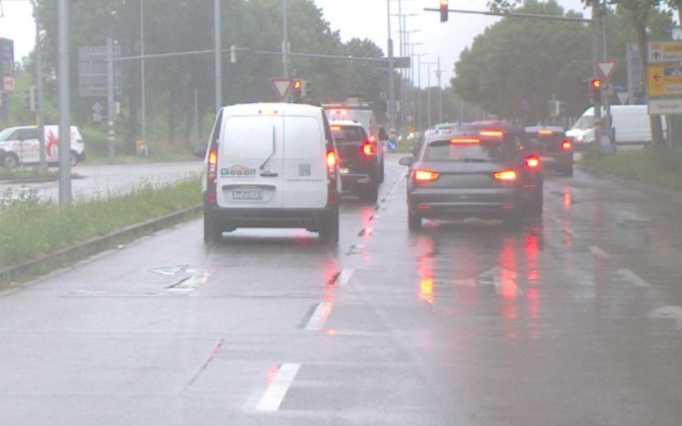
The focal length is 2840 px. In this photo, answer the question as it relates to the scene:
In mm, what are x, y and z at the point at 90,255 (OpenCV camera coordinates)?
(-2673, 450, 30235)

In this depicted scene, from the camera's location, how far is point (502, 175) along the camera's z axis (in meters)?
41.1

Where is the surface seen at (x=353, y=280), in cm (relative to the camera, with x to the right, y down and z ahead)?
(16, 84, 3572)

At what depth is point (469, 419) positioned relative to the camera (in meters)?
15.3

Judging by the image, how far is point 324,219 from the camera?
1403 inches

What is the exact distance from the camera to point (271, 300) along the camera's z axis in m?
35.7

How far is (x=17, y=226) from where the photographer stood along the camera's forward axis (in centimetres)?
2767

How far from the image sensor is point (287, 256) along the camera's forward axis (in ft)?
117

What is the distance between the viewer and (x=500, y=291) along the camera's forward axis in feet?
135

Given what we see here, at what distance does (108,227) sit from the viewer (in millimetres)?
33215

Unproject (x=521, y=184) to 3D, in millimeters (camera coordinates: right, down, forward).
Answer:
(2598, -413, 41061)

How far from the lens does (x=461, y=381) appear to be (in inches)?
691

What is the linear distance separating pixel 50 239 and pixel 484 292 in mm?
13890
